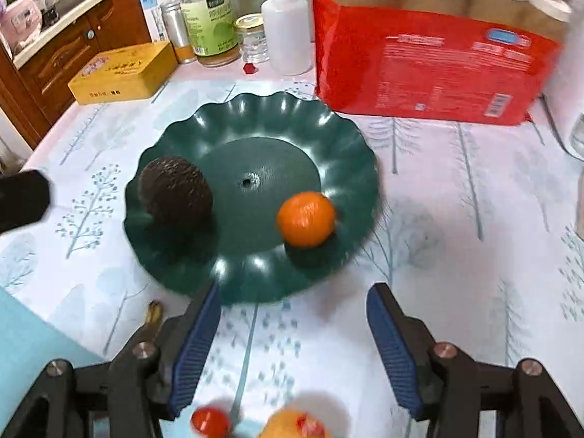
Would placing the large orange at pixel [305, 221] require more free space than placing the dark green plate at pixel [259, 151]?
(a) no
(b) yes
a
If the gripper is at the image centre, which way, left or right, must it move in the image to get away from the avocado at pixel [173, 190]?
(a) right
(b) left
a
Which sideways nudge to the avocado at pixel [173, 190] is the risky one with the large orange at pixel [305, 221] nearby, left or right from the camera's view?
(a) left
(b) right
b
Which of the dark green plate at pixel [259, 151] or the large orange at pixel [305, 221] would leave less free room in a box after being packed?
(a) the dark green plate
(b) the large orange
a
